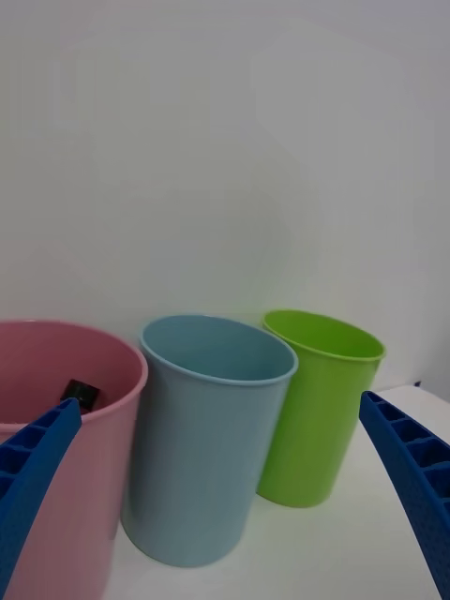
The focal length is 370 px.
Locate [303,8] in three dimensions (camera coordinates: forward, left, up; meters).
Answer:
(0.415, -0.091, 0.334)

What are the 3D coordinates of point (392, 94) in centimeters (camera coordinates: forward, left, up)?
(53.1, -24.6, 30.3)

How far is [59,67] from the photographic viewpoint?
0.323m

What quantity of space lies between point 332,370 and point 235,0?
0.410 meters

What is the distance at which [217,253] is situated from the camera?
471mm

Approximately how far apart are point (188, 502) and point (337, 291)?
41.7 cm

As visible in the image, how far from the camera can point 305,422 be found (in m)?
0.444

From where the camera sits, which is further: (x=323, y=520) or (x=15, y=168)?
(x=323, y=520)

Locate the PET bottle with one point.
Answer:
(82, 393)

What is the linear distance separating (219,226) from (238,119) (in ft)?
0.406

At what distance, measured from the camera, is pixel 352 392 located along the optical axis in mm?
439

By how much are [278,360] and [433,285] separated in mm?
571

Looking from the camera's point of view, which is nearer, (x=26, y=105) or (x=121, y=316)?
(x=26, y=105)

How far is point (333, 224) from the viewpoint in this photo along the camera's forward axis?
22.24 inches

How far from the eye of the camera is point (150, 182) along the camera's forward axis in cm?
39.5

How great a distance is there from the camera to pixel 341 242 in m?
0.591

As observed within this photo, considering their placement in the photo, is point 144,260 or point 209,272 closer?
point 144,260

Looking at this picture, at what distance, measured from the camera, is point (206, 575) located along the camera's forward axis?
374 mm
